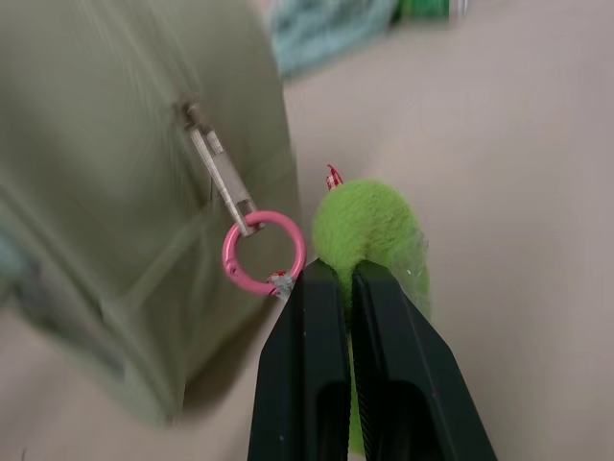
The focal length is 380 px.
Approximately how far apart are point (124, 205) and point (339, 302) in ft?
0.21

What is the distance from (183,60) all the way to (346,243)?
0.226ft

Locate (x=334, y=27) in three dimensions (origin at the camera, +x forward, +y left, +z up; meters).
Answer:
(0.393, -0.033, 0.213)

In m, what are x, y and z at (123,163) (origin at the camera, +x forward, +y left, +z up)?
(0.099, 0.047, 0.018)

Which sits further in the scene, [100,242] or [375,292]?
[100,242]

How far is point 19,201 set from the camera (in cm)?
8.8

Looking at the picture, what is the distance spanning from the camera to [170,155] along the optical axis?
4.18 inches

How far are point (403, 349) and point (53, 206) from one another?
8.8cm

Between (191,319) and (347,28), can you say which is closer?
(191,319)

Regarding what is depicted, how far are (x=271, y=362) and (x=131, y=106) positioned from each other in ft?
0.25

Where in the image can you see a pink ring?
(263, 252)

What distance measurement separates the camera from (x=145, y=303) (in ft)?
0.36

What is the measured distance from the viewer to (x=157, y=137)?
0.10m

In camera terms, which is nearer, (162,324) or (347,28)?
(162,324)

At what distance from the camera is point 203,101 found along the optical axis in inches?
4.41

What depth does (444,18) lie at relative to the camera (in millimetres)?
389

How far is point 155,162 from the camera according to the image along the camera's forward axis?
10.4 centimetres

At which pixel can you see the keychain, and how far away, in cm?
(371,236), 9.3 cm

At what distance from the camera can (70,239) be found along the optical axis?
0.10 meters
